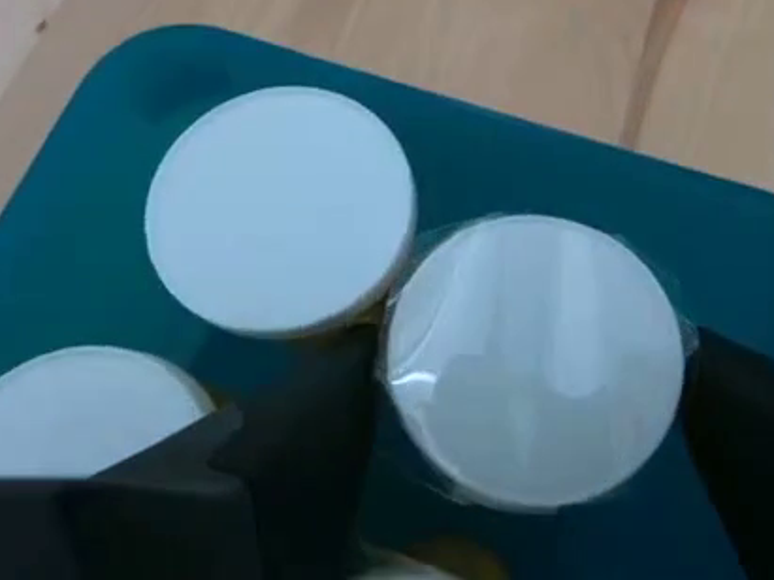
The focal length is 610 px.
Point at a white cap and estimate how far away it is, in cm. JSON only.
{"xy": [281, 211], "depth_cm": 10.1}
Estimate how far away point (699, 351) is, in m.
0.10
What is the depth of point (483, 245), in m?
0.09
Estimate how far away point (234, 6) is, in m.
0.20
